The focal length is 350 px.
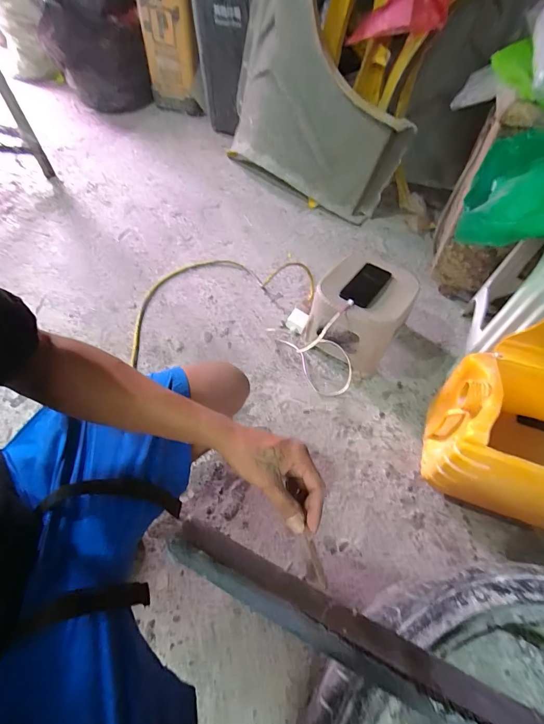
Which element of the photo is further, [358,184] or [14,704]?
[358,184]

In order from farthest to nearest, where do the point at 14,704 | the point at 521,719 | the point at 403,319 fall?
the point at 403,319 → the point at 521,719 → the point at 14,704

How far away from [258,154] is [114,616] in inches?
59.22

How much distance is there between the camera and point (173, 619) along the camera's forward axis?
61.4 centimetres

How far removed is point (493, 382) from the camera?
2.049 feet

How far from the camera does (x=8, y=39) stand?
1.779 metres

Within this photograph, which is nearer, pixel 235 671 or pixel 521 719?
pixel 521 719

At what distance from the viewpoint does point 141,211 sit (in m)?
1.339

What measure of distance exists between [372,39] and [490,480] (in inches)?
47.24

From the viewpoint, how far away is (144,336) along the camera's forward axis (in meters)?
0.981

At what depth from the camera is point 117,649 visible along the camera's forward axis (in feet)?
1.126

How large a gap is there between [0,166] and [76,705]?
5.906 feet

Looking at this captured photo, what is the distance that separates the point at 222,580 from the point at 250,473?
120 mm

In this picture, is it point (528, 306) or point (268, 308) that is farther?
point (268, 308)

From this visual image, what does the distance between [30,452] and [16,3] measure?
231.9cm

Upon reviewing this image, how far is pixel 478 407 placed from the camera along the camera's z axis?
61.7cm

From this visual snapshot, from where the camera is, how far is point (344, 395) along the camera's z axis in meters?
0.887

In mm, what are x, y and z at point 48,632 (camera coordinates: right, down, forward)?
(-214, 260, 331)

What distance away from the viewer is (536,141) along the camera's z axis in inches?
26.44

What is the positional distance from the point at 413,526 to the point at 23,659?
655 millimetres

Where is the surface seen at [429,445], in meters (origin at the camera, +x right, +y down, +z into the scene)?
(0.345, 0.183, 0.759)

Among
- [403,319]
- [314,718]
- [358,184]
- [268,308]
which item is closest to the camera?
[314,718]

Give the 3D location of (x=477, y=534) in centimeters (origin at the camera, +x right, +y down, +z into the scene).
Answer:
(41.8, 35.2, 70.6)
